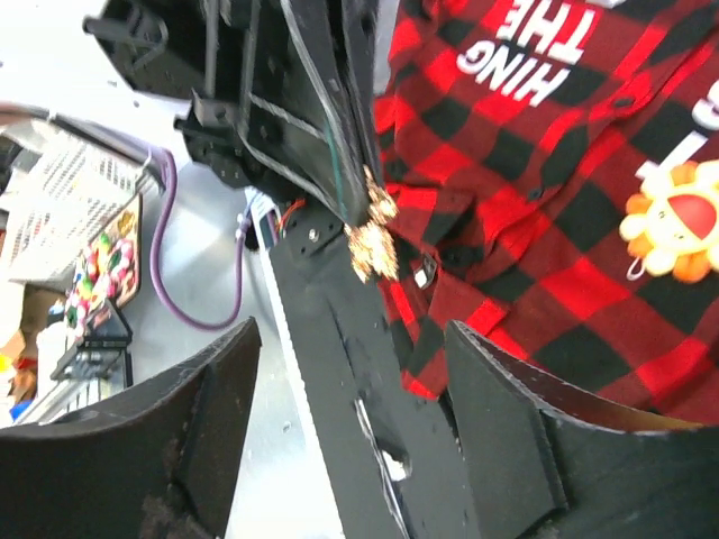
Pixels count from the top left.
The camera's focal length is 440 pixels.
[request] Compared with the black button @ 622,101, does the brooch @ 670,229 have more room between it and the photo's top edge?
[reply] Yes.
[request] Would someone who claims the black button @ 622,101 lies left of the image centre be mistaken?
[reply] Yes.
